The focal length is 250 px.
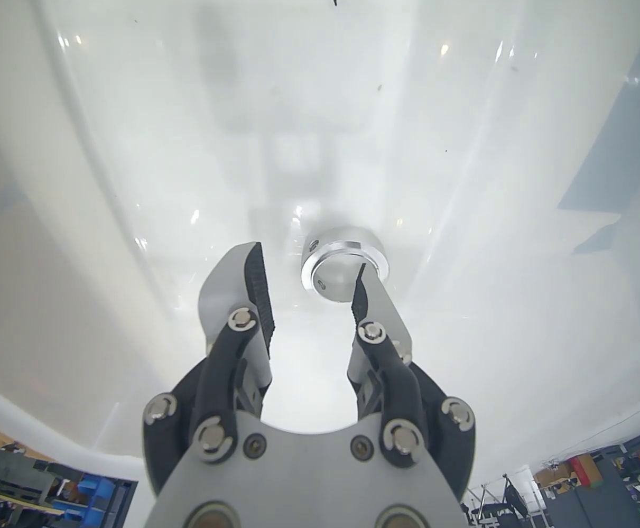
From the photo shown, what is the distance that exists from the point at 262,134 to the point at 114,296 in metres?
0.156

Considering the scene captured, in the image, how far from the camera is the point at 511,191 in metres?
0.129

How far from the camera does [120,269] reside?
0.153 m

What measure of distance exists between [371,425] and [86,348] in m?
0.200

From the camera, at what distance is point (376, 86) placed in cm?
9.9

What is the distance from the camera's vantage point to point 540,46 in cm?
9.1

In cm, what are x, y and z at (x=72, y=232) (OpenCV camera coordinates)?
(-14.5, -1.9, 13.5)

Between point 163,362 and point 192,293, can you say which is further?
point 163,362

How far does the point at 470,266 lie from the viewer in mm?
160

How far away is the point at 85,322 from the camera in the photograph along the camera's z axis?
0.519 feet

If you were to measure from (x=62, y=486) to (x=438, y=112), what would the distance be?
16.539ft

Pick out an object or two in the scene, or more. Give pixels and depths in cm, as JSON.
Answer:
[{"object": "metal collar", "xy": [330, 262], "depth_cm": 13.9}]

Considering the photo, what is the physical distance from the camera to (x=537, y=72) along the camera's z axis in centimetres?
9.6

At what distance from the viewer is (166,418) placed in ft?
0.209

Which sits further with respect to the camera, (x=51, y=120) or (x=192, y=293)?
(x=192, y=293)

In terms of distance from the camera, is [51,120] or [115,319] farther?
[115,319]

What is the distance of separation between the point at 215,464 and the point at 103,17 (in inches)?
5.84

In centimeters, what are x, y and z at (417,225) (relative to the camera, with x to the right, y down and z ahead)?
(5.3, -2.1, 14.0)
